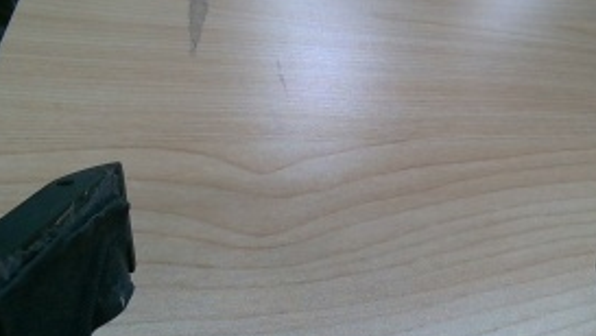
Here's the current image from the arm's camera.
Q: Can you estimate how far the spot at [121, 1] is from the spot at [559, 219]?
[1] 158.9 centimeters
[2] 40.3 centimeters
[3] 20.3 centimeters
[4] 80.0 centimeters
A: 3
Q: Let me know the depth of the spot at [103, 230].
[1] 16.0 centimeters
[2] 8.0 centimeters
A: 2
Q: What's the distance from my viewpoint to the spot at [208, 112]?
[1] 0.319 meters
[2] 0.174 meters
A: 2
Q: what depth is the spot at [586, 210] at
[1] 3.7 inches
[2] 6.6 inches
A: 2
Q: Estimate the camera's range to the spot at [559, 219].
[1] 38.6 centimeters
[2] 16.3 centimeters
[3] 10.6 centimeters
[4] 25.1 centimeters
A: 2
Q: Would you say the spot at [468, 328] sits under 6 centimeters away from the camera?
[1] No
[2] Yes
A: 1
